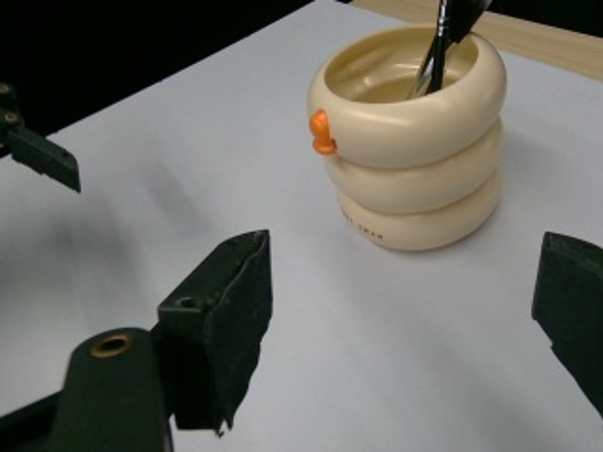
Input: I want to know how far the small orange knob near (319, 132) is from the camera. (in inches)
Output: 7.8 in.
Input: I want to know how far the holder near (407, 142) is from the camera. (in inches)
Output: 7.3 in.
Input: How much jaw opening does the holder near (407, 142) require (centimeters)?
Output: 9.6 cm.
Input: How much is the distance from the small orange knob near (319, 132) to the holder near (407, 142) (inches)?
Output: 1.7 in.
